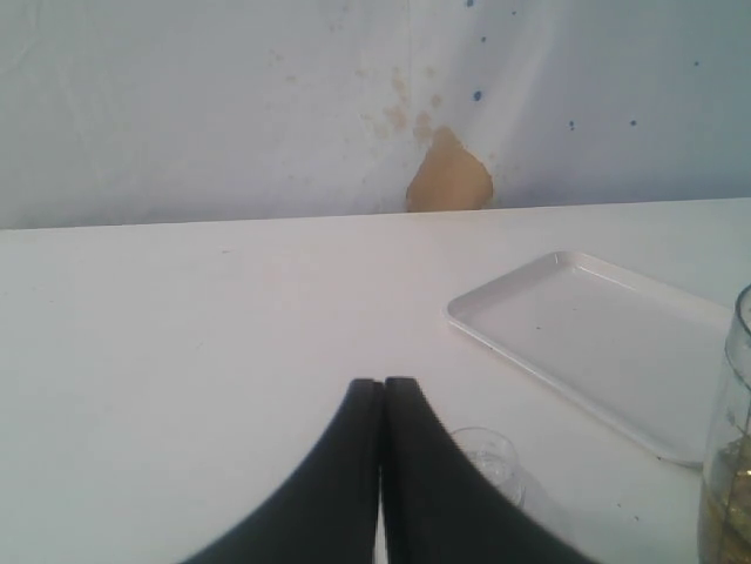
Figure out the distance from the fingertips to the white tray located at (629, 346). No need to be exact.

0.39 metres.

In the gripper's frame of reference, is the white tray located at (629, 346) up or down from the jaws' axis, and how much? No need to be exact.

Down: 0.15 metres.

